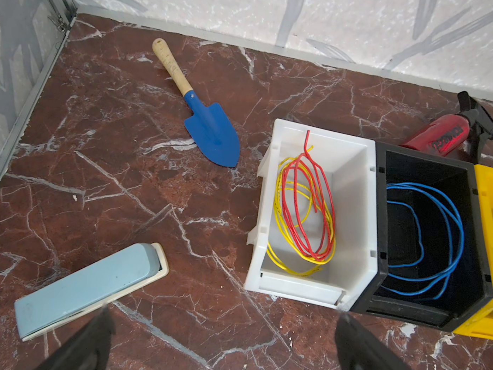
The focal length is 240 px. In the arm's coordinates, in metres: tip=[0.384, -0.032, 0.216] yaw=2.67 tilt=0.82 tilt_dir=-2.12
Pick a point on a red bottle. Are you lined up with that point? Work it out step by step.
Red bottle: at (446, 135)
Spot straight below the gripper: (204, 299)
Gap right in the image ≈ 0.328 m
Gap up in the image ≈ 0.195 m
Image right, in the arm's axes = (cos(yaw), sin(yaw)) = (cos(2.67), sin(2.67)) = (-0.891, 0.454)
Image up, in the arm's axes = (-sin(yaw), cos(yaw)) = (-0.454, -0.891)
Move = gap right × image right + gap up × image up = 0.328 × (-0.891, 0.454) + 0.195 × (-0.454, -0.891) = (-0.381, -0.025) m
New position = tip + move = (0.384, -0.032) + (-0.381, -0.025) = (0.003, -0.057) m
Distance to move = √((-0.381)² + (-0.025)²) = 0.382 m
Lined up (within 0.02 m)? 0.382 ≥ 0.02, so no
